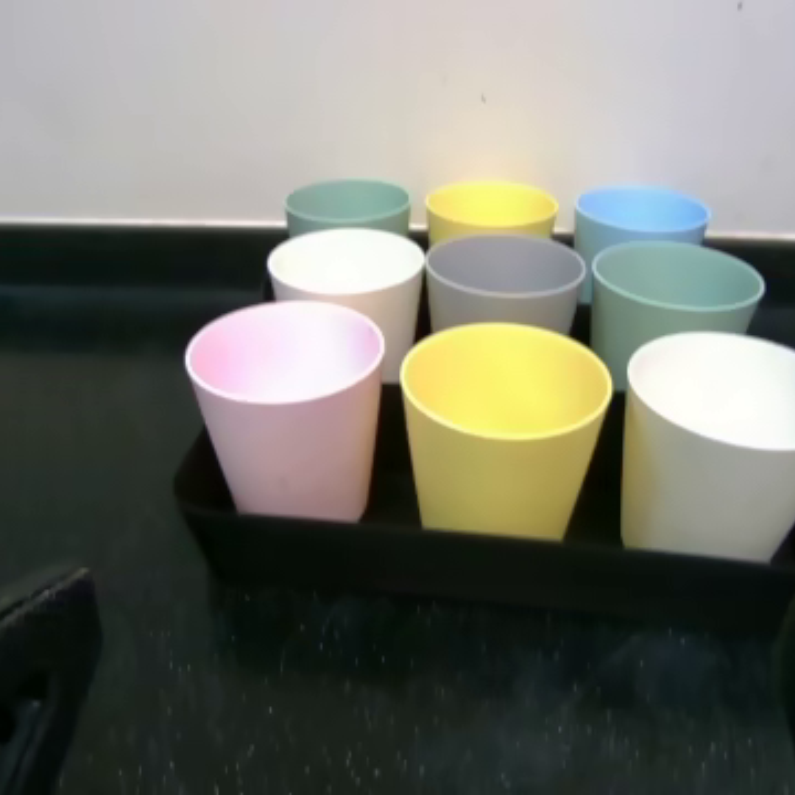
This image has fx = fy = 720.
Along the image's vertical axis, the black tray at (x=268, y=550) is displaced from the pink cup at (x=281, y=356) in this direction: down.
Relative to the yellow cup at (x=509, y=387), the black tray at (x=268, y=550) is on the left in the image.
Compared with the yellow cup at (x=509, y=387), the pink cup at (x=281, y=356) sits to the left in the photo.
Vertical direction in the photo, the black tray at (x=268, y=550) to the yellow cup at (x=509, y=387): up.
